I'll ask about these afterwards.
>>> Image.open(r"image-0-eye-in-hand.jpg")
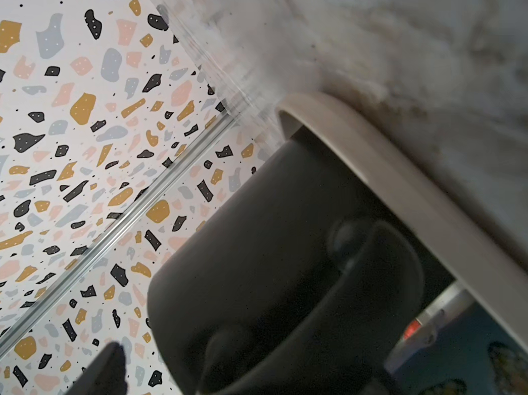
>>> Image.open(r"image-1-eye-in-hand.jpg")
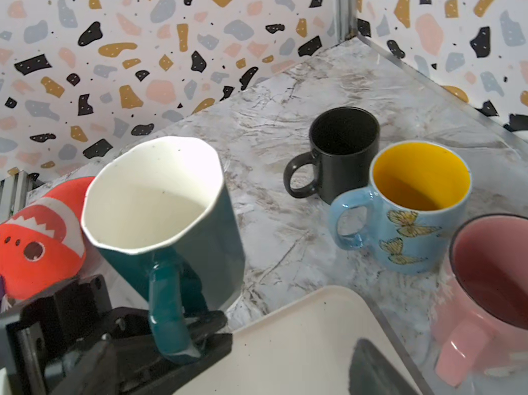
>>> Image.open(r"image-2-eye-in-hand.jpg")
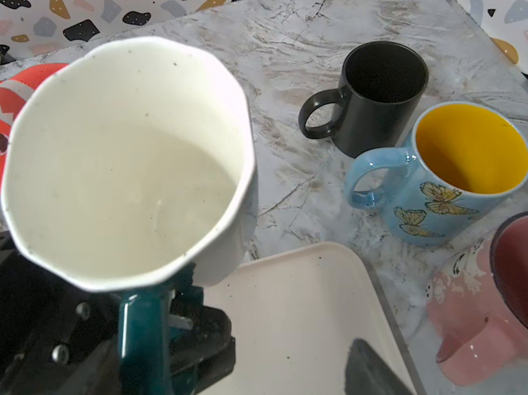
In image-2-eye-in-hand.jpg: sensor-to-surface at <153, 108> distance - 13.7 cm
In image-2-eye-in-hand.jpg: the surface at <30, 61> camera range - 49.3 cm
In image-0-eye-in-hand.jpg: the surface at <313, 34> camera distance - 9.5 cm
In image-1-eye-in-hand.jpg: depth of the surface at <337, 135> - 46.1 cm
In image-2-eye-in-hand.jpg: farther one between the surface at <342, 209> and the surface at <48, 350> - the surface at <342, 209>
